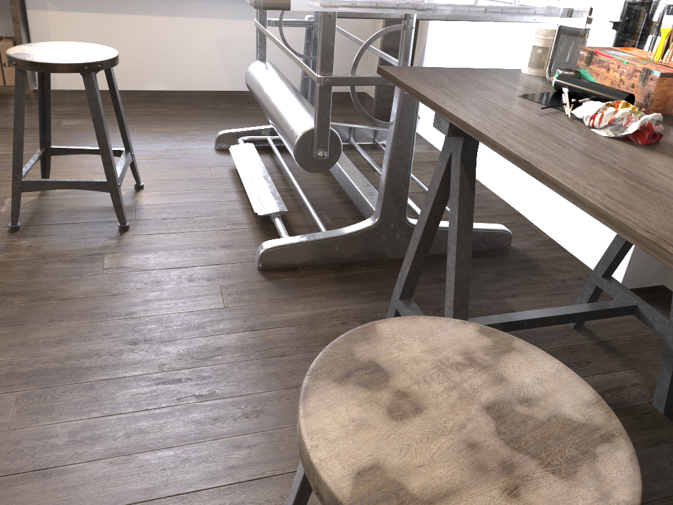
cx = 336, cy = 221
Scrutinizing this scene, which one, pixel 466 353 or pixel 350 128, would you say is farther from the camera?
pixel 350 128

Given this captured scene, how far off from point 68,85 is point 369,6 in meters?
2.42

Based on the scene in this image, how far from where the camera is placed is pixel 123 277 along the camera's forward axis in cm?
162

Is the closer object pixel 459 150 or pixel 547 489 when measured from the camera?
pixel 547 489

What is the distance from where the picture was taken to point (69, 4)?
119 inches

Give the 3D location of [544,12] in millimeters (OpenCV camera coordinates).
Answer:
(540, -543, 1510)

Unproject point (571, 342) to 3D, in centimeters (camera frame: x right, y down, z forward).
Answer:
(62, 32, 153)

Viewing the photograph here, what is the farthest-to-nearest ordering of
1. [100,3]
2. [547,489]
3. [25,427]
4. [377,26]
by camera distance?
1. [377,26]
2. [100,3]
3. [25,427]
4. [547,489]

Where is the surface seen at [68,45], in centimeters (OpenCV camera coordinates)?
(-85, -56, 184)

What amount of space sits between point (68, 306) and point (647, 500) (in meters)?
1.37

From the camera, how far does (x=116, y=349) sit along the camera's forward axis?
4.46ft

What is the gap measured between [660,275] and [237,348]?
133 cm

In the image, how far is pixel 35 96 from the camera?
305 centimetres

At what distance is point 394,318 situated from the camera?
0.68 m

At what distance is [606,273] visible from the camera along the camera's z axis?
4.82ft

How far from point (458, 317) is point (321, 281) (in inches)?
26.5

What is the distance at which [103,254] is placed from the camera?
172cm

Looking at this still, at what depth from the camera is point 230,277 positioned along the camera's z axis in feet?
5.49

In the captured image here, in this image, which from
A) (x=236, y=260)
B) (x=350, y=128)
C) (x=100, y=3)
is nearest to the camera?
(x=236, y=260)

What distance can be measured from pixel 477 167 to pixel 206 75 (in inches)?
68.6

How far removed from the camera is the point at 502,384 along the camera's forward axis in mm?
593

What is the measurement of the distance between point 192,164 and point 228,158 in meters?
0.17

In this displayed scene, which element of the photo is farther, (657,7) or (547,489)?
(657,7)
